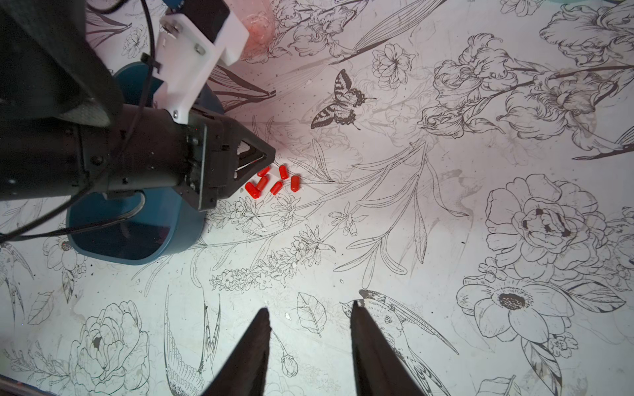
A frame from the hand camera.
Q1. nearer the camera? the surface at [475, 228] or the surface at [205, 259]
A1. surface at [475, 228]

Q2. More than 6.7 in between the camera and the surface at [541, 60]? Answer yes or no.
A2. yes

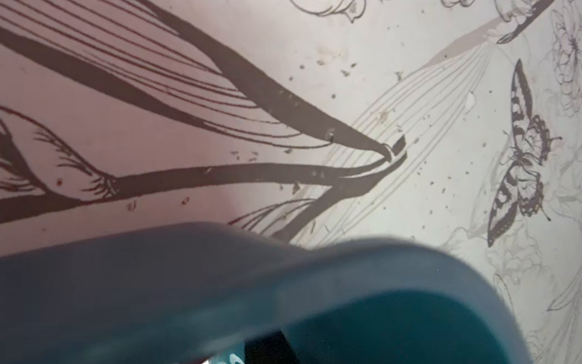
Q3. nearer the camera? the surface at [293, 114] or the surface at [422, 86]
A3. surface at [293, 114]

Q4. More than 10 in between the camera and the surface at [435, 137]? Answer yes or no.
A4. no

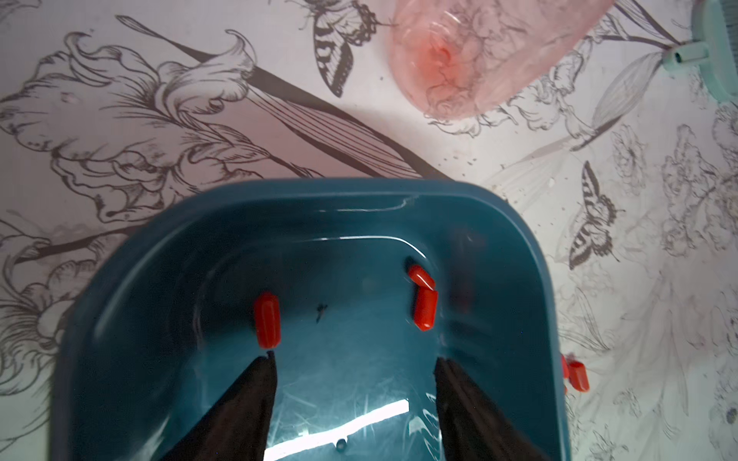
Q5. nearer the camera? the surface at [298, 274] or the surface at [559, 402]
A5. surface at [559, 402]

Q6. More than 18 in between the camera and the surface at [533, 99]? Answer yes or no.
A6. no

